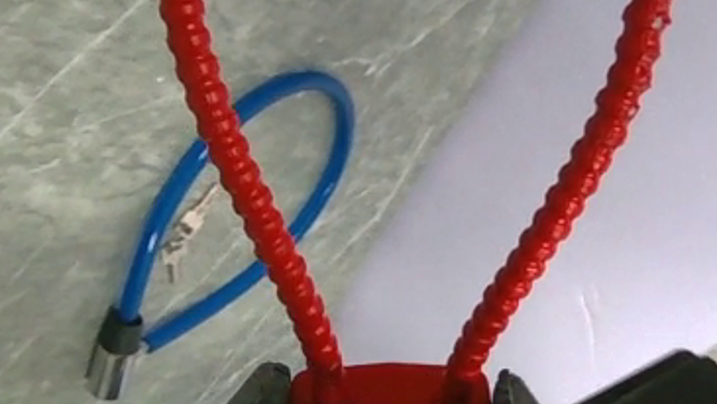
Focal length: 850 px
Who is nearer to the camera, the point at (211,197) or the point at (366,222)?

The point at (211,197).

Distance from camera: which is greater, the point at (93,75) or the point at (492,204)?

The point at (492,204).

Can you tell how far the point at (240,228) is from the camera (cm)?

Approx. 60.9 centimetres.

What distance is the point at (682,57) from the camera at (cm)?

Approx. 78.7 centimetres.

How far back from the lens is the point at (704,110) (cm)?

Approx. 77.3 centimetres.

